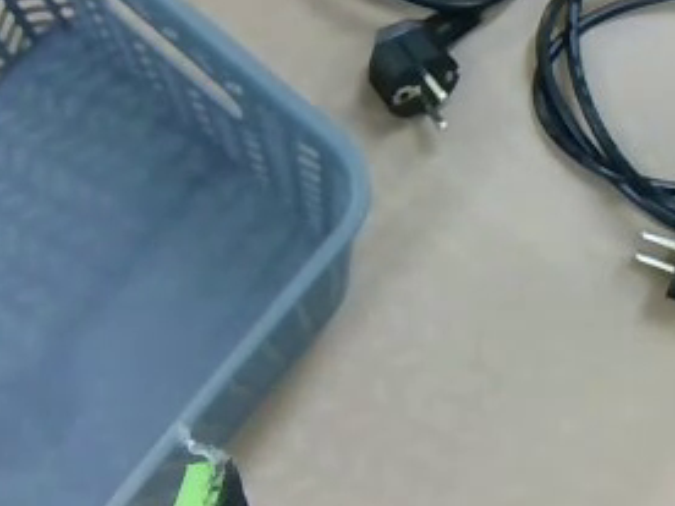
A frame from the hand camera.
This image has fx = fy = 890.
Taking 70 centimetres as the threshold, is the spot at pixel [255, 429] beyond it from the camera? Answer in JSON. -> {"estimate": false}
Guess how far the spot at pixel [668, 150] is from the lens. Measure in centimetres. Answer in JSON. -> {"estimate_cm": 39.6}
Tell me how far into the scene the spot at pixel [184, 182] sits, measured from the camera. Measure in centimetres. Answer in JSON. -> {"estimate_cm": 40.6}
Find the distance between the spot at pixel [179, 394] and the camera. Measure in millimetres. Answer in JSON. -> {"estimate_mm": 385}
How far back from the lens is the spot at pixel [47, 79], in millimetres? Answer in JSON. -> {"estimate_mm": 422}
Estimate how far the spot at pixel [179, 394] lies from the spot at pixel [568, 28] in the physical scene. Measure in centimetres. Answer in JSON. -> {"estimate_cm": 24.6}
